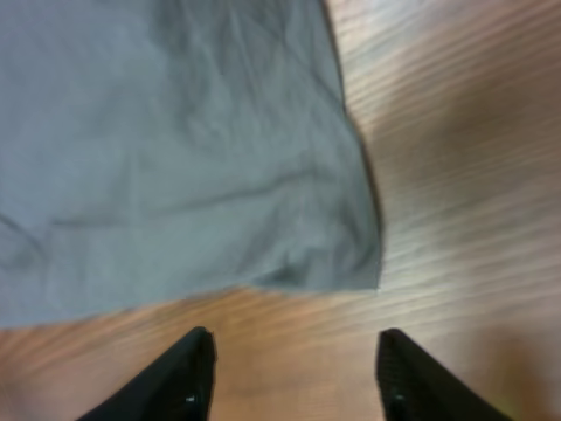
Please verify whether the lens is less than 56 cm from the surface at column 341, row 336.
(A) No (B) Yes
B
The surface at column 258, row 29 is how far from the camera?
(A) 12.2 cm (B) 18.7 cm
B
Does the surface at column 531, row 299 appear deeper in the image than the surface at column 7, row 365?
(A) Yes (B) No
B
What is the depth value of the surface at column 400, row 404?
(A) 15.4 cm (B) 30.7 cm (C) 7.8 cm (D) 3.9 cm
C
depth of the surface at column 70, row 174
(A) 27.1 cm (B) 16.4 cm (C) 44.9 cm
A
